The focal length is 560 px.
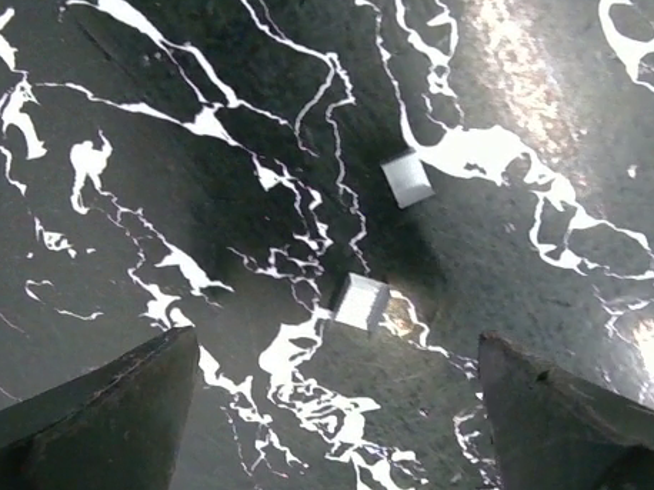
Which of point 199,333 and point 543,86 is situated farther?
point 199,333

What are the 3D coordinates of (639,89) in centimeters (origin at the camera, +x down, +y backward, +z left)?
(-4.0, -14.2, -8.0)

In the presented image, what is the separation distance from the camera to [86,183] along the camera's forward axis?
153 millimetres

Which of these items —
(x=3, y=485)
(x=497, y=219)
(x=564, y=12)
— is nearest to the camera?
(x=3, y=485)

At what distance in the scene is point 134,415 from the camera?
0.10 metres

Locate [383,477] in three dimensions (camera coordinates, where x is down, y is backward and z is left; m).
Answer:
(0.082, -0.192, -0.020)

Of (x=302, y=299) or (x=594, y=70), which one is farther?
(x=302, y=299)

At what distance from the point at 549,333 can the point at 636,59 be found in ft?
0.27

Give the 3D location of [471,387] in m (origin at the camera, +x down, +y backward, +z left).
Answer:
(0.046, -0.177, -0.047)

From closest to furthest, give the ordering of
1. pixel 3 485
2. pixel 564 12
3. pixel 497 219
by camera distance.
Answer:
1. pixel 3 485
2. pixel 564 12
3. pixel 497 219

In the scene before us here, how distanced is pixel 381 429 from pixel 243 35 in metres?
0.13

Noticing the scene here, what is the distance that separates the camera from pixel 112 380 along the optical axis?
9.9 centimetres

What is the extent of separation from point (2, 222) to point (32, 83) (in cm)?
4.1

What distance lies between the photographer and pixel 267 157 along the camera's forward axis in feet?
0.49

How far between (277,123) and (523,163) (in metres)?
0.07

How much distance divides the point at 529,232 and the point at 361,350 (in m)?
0.06

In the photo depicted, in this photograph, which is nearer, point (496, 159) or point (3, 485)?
point (3, 485)

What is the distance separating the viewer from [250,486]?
0.638 ft

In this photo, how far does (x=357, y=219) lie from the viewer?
15.6cm

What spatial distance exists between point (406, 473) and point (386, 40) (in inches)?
5.58

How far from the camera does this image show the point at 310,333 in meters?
0.17

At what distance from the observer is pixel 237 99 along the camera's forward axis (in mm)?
144

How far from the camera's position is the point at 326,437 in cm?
18.6
